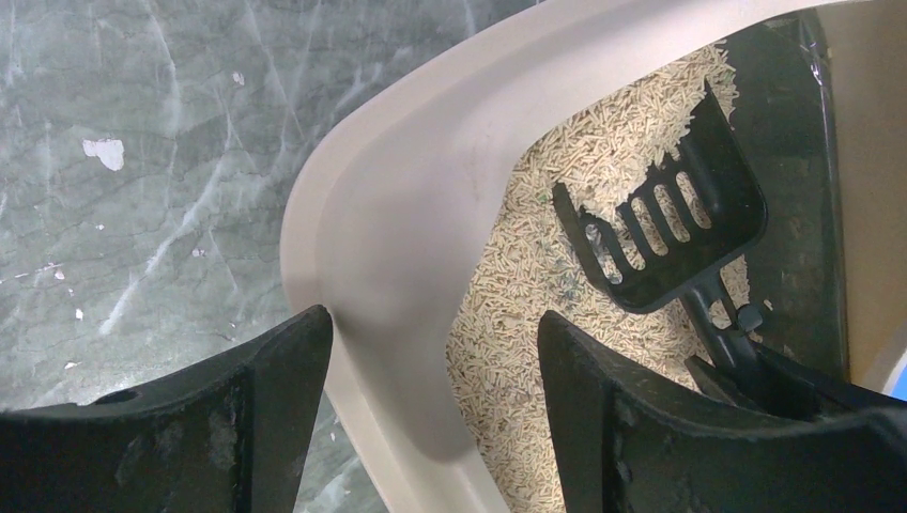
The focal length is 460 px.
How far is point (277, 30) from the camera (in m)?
0.176
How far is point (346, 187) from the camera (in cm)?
15.6
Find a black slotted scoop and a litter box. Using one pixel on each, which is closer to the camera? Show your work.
Black slotted scoop: pixel (678, 275), depth ≈ 23.5 cm
Litter box: pixel (480, 98), depth ≈ 12.6 cm
Comparison: 12.6 < 23.5
Closer to the camera: litter box
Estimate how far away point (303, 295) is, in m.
0.170
